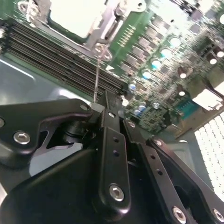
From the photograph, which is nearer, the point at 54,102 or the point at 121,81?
the point at 54,102

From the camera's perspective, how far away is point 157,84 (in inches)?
8.45

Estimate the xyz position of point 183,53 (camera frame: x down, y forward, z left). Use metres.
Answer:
(-0.058, 0.190, -0.071)

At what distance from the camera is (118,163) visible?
7.9 centimetres

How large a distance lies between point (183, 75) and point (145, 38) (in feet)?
0.176

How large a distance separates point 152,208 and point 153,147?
1.89 inches

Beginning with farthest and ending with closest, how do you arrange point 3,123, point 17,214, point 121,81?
point 121,81, point 3,123, point 17,214

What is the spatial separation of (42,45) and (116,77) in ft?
0.287

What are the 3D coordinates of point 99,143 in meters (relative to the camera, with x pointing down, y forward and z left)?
(0.015, 0.092, 0.006)

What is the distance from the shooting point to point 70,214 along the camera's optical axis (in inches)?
2.26

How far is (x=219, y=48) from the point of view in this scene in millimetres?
175

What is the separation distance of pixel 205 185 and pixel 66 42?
172 millimetres

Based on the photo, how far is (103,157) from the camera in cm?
7.8

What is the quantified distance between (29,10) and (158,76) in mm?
148

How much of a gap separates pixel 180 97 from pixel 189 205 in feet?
0.491

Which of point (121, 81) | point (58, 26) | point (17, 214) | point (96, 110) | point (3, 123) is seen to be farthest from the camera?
point (121, 81)

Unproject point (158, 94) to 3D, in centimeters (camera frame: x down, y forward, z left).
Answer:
(-2.0, 22.4, -5.5)

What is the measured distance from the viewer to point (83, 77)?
214 millimetres

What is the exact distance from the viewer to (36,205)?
5.4 centimetres

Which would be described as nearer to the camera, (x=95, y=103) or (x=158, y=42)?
(x=95, y=103)

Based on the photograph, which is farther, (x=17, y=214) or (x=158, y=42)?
(x=158, y=42)

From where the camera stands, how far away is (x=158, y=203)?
0.071 metres

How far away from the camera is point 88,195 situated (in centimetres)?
6.7
